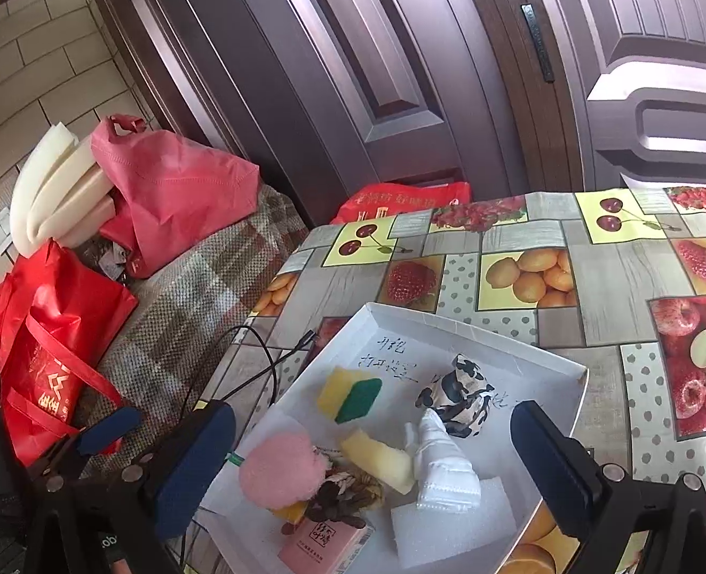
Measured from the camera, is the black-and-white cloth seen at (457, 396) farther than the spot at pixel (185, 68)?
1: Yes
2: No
2
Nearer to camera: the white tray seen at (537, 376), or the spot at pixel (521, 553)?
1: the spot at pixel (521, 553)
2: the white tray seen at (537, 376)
1
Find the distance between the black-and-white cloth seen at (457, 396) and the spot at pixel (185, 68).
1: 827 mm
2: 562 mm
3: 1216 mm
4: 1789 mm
1
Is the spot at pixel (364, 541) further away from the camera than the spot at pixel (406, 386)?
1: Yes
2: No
2
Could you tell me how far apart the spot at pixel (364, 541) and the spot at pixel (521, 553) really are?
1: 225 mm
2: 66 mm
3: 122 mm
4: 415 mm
3
